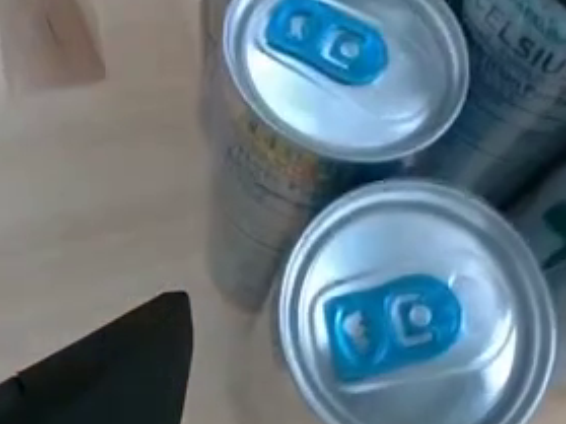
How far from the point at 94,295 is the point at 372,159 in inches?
5.92

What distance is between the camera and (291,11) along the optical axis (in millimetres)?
137

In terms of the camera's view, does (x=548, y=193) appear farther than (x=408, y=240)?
Yes

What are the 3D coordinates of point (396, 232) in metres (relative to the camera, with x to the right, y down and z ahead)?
(0.022, 0.004, 0.122)

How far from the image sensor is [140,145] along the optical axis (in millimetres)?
267

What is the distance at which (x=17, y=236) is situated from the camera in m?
0.249

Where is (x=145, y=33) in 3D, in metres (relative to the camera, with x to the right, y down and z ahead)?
(-0.067, -0.089, 0.338)

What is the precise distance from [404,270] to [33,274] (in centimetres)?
16.7

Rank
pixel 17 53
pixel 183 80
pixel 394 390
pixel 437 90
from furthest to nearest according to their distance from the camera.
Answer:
pixel 17 53, pixel 183 80, pixel 437 90, pixel 394 390

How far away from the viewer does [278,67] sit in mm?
133

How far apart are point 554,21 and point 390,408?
80 millimetres

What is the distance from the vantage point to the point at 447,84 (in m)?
0.137

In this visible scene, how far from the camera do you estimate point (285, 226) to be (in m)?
0.167

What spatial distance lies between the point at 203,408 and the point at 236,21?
14.8cm

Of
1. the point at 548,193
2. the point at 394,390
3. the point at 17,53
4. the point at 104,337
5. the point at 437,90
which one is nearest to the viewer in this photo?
the point at 104,337

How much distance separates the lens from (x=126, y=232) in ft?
0.836

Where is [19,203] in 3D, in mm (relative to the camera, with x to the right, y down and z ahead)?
(-95, -3, 254)

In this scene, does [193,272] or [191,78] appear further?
[191,78]

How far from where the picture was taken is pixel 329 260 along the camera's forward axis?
0.119 meters

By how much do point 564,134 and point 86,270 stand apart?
6.81 inches

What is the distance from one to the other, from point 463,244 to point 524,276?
0.54 inches

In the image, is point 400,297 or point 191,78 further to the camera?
point 191,78

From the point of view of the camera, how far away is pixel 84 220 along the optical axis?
255 mm
